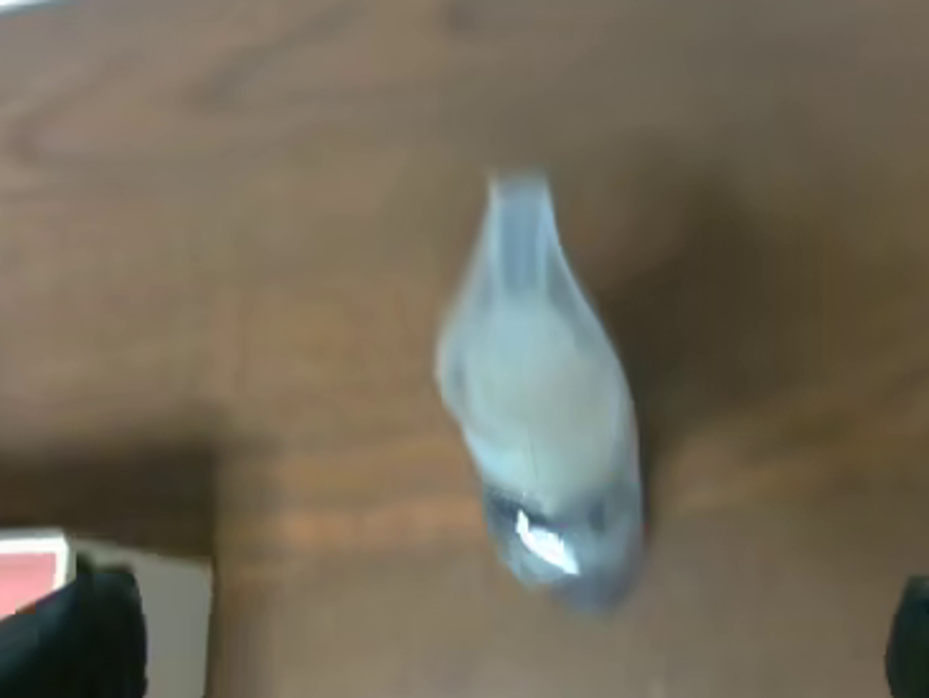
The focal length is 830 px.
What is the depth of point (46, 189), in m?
0.42
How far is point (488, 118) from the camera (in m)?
0.39
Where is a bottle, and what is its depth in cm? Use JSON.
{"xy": [531, 374], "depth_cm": 16.9}
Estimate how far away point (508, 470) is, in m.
0.18
